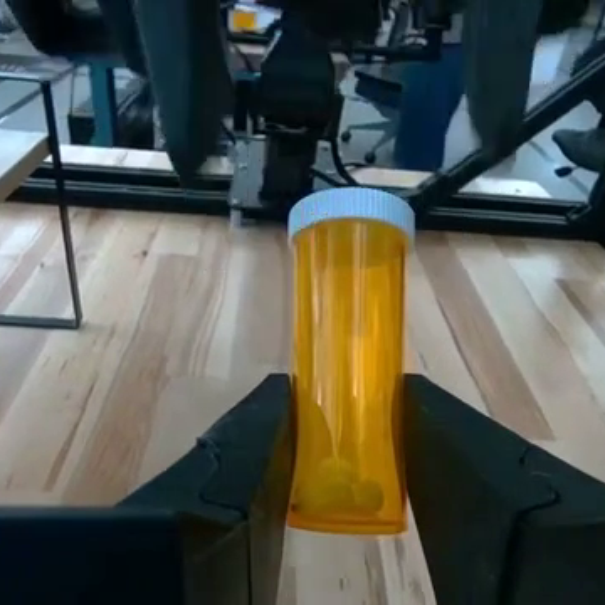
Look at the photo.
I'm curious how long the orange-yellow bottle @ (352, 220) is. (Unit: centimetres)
~6.0 centimetres
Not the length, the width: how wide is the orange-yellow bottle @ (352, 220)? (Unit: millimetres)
~20 millimetres
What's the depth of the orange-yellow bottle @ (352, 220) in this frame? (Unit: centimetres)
~9.9 centimetres
